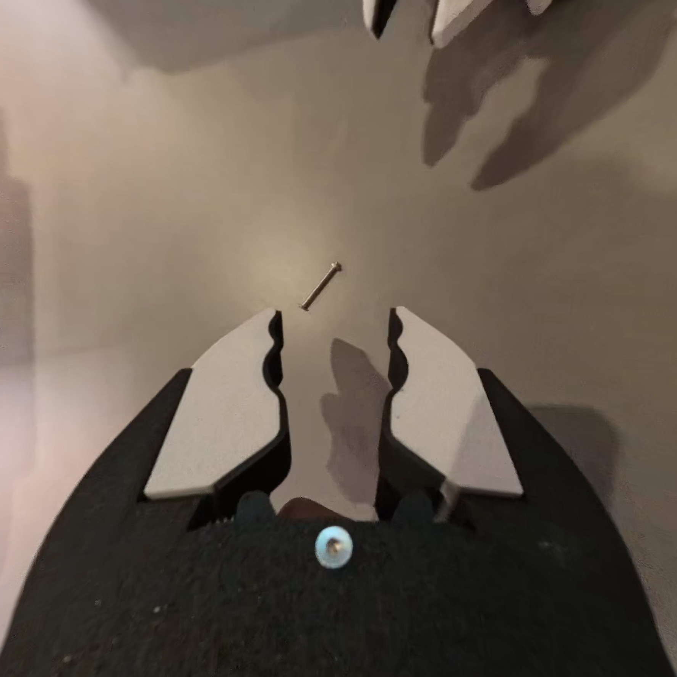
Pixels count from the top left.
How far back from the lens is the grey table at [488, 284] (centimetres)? approx. 17.6 cm
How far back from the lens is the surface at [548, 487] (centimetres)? approx. 6.2 cm
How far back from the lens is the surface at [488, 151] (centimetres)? approx. 17.6 cm
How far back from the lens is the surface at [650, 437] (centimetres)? approx. 16.0 cm
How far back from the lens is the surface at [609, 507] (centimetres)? approx. 16.3 cm
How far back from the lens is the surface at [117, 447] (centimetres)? approx. 6.9 cm
